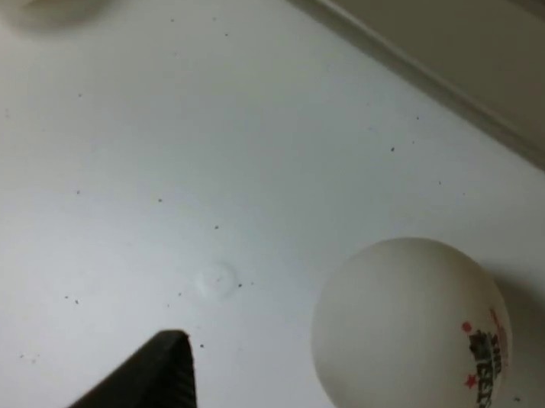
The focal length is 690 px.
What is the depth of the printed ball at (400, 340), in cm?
13.7
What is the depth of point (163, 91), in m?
0.199
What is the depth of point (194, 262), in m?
0.180
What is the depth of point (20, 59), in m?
0.209
